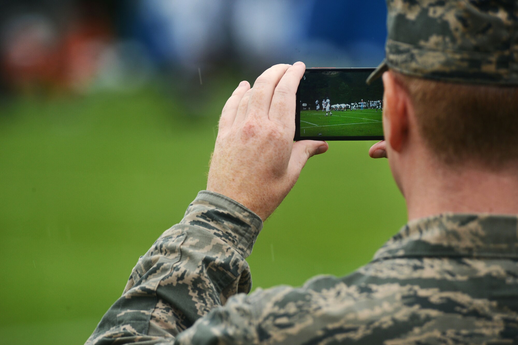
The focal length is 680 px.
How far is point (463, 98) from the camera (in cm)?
72.2
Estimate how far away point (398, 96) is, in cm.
76.1
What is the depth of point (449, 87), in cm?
72.8
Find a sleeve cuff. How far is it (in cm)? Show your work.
Location: (226, 219)
Opposite edges: (194, 200), (256, 238)
Size in pixels = √((256 - 194)² + (238 - 200)²) = 73 px
Actual size ≈ 9.5 cm
Depth = focal length · actual size / size in pixels = 680 · 9.5 / 73 = 88.5 cm
